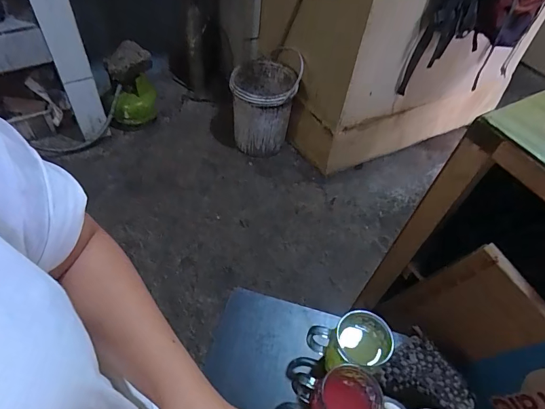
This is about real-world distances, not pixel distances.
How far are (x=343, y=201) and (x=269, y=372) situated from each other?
122.8 cm

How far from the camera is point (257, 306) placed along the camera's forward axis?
65.1 cm

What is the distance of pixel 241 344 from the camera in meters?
0.619

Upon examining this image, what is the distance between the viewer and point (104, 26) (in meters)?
1.564

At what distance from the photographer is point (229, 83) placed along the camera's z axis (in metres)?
1.619

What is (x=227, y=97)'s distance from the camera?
1.696m

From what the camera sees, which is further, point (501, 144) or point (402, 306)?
point (402, 306)

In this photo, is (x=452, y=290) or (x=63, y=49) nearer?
(x=452, y=290)

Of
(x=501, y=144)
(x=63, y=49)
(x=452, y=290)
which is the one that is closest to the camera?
(x=501, y=144)

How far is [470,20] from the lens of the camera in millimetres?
1545

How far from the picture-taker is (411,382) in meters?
0.567

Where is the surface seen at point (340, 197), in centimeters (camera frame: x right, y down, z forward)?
(30.7, -3.3, 176.7)

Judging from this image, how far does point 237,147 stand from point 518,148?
140.7 centimetres

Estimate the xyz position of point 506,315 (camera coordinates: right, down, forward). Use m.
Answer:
(0.331, 0.158, 0.560)

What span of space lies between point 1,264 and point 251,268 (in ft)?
4.131

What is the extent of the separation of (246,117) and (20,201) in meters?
1.452

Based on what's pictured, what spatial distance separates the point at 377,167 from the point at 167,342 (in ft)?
5.534

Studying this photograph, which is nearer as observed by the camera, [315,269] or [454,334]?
[454,334]

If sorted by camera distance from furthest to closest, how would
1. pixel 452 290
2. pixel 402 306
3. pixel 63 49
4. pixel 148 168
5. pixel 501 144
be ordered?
pixel 148 168
pixel 63 49
pixel 402 306
pixel 452 290
pixel 501 144

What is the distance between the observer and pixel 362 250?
157.7 cm

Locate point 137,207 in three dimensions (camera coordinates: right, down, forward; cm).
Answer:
(-55.4, 1.5, 153.4)

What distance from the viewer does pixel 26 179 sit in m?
0.256

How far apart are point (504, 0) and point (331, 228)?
1057mm
